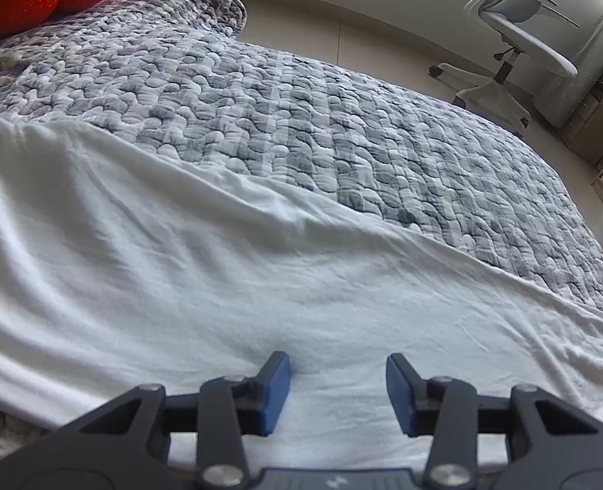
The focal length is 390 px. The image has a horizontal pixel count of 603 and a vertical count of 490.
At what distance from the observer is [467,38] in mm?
1829

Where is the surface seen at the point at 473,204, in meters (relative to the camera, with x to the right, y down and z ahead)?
(0.137, -0.034, 0.289)

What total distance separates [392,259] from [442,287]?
0.04 meters

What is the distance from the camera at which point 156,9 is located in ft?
1.47

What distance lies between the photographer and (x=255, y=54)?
0.37 m

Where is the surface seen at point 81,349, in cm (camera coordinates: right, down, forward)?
(-9.1, 4.1, 13.7)

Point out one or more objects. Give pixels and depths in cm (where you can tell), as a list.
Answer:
- grey quilted bedspread (290, 124): 28.8 cm
- white office chair (513, 25)
- white garment (186, 264): 17.6 cm

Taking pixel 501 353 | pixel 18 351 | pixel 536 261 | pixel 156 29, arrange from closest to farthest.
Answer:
pixel 18 351, pixel 501 353, pixel 536 261, pixel 156 29

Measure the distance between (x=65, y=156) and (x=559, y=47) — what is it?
96.95 inches

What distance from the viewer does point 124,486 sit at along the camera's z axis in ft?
0.17

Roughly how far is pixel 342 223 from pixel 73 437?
17.3 cm

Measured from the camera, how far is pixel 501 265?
253 millimetres

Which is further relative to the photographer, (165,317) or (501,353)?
(501,353)

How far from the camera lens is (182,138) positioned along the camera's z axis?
243 mm

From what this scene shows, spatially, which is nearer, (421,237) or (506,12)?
(421,237)

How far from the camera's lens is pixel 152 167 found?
18.9 centimetres

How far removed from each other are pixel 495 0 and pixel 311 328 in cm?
166.1

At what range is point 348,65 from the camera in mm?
1453
